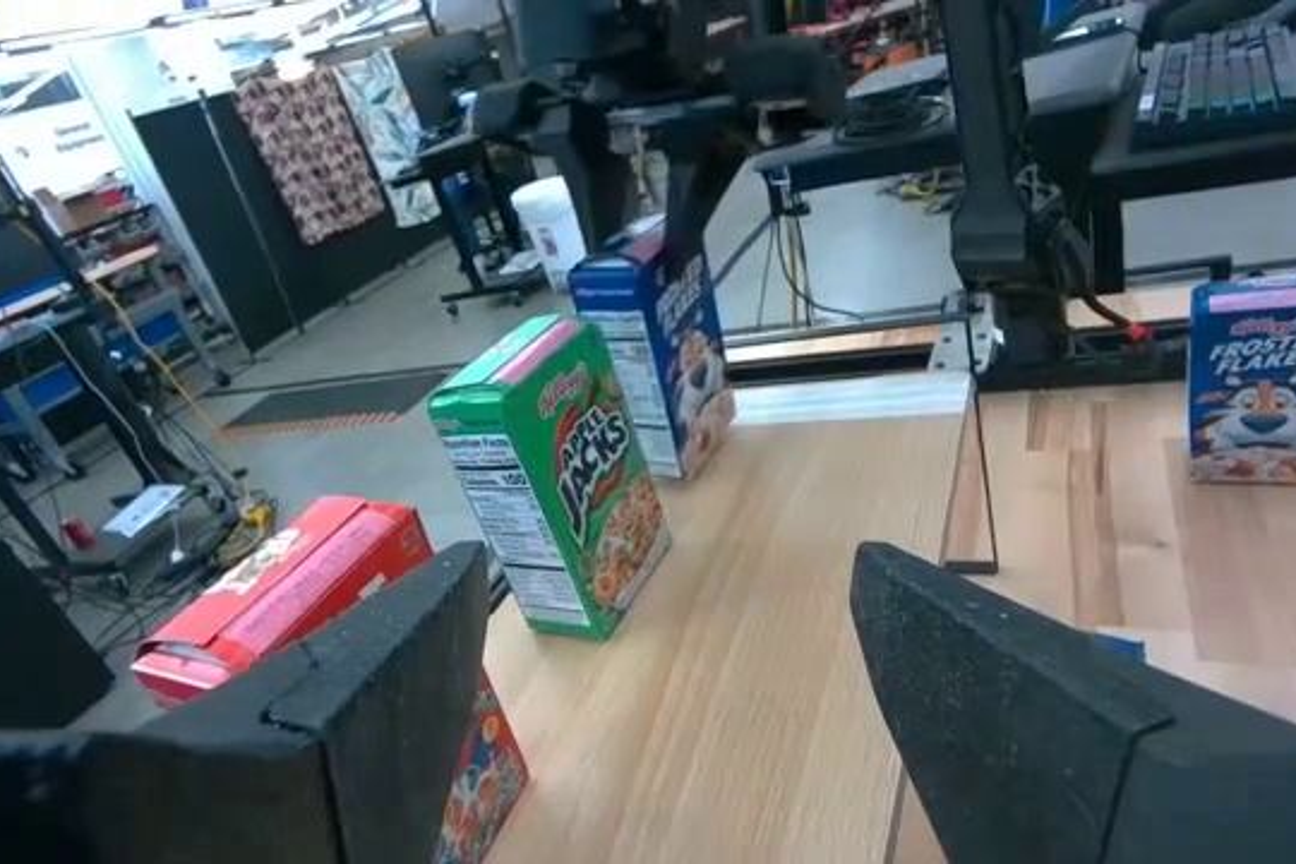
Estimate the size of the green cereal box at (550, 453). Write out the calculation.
Real span ≈ 12.8 cm
Edge pixels: (500, 342), (622, 613)
Span in the image = √((622 - 500)² + (613 - 342)²) = 297 px
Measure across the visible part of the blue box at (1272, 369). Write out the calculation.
Real span ≈ 12.7 cm
Edge pixels: (1272, 279), (1272, 483)
Span in the image = 483 - 279 = 204 px
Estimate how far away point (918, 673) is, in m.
0.09
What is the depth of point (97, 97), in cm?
454.4
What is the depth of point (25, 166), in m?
4.42
